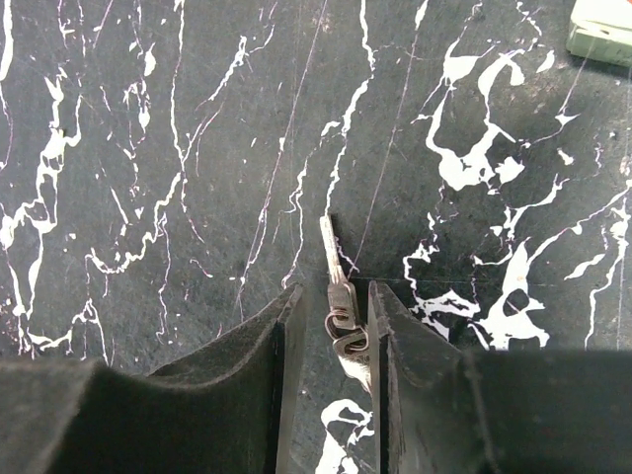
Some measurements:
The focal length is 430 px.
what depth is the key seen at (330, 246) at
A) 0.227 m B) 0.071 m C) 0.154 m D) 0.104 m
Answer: C)
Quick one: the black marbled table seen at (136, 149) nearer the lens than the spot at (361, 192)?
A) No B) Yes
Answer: A)
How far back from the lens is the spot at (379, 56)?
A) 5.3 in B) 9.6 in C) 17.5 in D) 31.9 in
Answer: A)
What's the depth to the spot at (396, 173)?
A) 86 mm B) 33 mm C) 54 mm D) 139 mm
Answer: D)
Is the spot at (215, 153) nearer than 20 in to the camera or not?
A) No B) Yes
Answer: B)
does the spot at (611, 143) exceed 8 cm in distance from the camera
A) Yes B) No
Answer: A)
